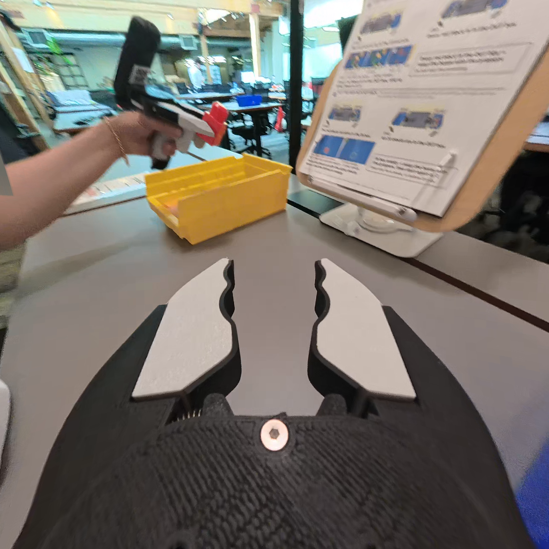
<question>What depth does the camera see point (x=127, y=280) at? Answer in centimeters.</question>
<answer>40.3</answer>
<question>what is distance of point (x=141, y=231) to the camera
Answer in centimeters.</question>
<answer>54.2</answer>
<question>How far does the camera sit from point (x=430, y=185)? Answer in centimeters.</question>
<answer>32.6</answer>
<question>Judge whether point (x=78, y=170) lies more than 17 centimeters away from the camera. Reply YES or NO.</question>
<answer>YES</answer>
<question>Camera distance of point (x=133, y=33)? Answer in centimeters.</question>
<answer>32.5</answer>
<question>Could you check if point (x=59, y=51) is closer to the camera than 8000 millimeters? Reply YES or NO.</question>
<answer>YES</answer>
